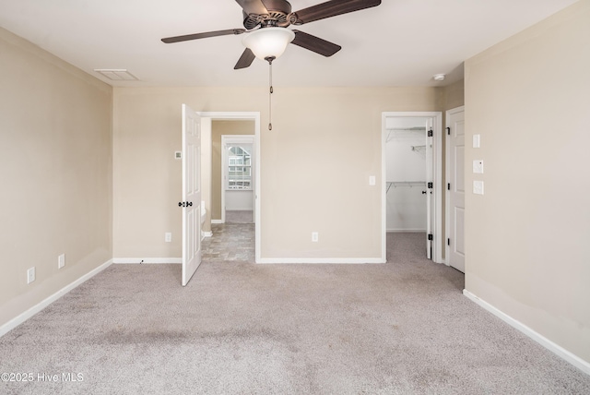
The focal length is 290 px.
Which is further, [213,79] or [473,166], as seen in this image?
[213,79]

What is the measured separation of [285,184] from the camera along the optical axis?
388cm

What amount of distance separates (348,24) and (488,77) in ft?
4.51

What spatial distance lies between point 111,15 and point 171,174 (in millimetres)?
2084

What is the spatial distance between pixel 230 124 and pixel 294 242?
4.33 meters

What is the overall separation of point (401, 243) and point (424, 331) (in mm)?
2892

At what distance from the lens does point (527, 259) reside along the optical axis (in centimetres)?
224

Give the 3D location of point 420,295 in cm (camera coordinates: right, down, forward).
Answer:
(123, 96, 288)

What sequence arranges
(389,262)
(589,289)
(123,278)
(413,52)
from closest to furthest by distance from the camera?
(589,289), (413,52), (123,278), (389,262)

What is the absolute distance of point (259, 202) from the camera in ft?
12.7

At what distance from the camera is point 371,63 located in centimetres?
297

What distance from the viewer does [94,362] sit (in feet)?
6.10

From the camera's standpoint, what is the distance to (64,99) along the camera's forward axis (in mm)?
2883

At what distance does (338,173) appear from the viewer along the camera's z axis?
3.88 metres

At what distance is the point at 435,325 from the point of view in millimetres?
2330

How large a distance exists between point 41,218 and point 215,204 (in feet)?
15.1

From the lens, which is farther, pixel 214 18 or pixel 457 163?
pixel 457 163

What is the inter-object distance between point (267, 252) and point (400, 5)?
9.82 ft

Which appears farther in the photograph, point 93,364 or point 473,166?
point 473,166

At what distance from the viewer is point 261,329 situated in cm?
228

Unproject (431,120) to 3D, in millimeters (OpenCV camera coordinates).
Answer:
(1826, -1027, 3928)

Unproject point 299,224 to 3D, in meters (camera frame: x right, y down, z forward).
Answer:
(0.06, 0.36, 3.91)

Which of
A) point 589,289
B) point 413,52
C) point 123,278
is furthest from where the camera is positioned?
point 123,278
